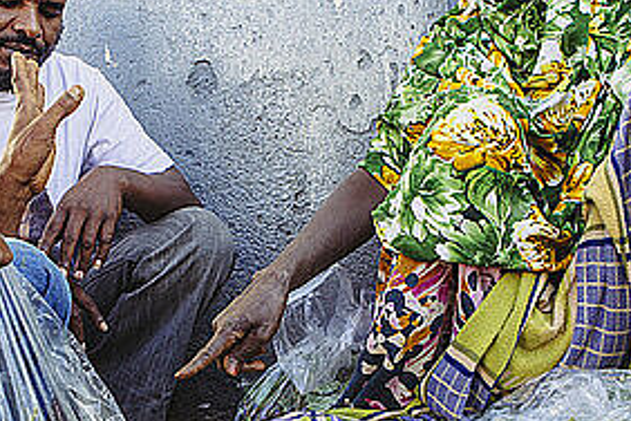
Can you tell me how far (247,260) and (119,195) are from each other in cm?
52

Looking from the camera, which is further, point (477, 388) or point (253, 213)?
point (253, 213)

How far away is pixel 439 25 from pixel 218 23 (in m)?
0.65

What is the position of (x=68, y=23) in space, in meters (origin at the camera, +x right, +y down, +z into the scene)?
(-0.72, -0.54, 2.90)

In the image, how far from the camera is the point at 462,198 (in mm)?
2388

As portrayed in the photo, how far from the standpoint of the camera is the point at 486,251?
91.4 inches

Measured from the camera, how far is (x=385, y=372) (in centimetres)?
246

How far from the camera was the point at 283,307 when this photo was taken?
2.50m

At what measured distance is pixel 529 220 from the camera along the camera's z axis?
7.53ft

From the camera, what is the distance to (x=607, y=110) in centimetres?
230

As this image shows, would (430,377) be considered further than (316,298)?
No

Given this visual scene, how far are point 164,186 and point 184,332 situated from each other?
0.42m

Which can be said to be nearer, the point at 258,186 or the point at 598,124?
the point at 598,124

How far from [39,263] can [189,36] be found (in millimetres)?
1311

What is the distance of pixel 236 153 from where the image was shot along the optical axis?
301 cm

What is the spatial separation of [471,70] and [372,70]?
41cm

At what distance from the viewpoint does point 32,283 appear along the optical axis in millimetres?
1765

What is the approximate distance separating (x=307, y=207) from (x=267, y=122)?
0.93 feet

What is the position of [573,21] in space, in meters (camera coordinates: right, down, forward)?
(0.64, -0.47, 2.59)

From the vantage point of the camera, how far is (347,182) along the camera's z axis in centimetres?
285

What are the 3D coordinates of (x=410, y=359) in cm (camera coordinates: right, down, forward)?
(23, 37, 243)
